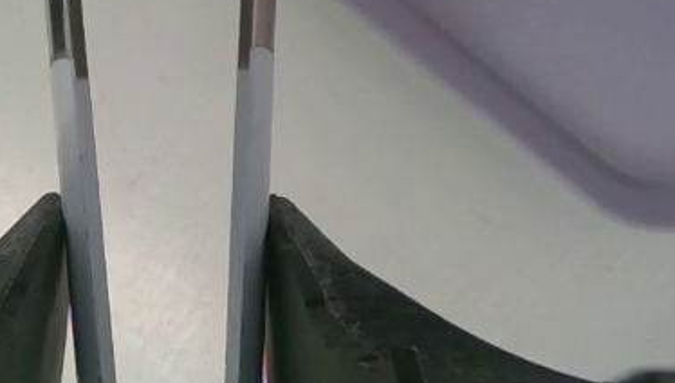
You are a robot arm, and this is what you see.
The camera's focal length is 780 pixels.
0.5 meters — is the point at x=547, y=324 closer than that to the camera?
Yep

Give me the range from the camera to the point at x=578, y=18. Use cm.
Approximately 22.2 centimeters.

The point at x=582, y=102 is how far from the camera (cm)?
That's 23.2 centimeters.

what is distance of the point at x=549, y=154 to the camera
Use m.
Somewhere near 0.236 meters.

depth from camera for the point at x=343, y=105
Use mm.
It's 224 millimeters away.

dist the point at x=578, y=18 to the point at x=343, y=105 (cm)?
Best guess: 6.6 centimeters.

